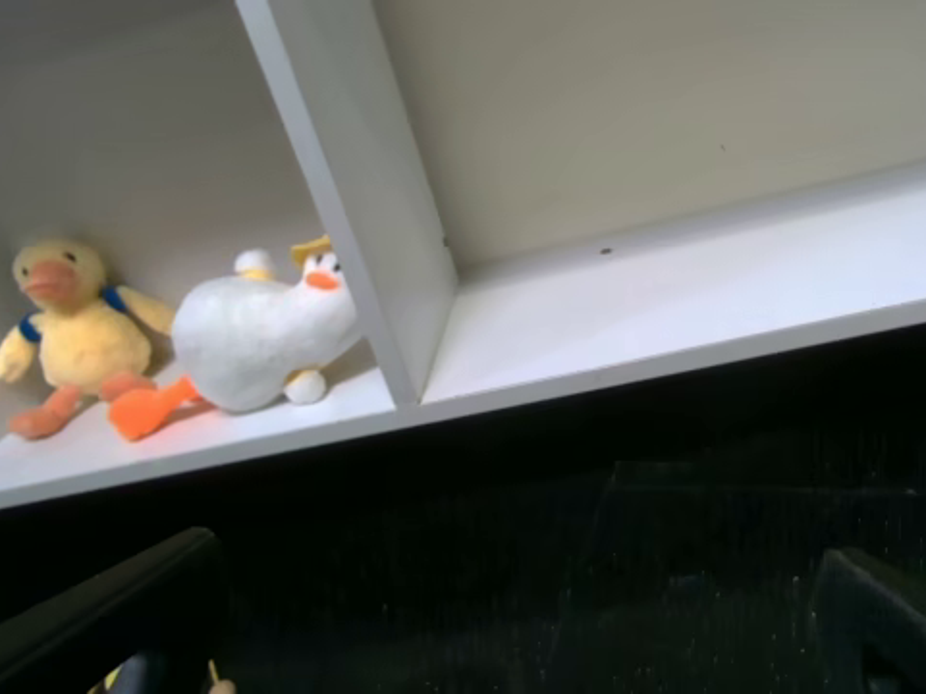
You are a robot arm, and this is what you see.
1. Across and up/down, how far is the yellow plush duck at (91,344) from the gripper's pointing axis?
left by 294 millimetres / down by 118 millimetres
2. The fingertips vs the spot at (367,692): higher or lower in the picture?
higher
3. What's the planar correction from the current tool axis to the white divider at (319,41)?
left by 102 millimetres / up by 63 millimetres
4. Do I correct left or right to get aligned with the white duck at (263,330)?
left
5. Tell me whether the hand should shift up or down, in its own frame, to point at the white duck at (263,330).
down
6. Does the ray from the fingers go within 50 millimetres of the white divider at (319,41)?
no
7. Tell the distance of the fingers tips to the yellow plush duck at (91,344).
429 millimetres
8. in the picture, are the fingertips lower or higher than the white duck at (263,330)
lower
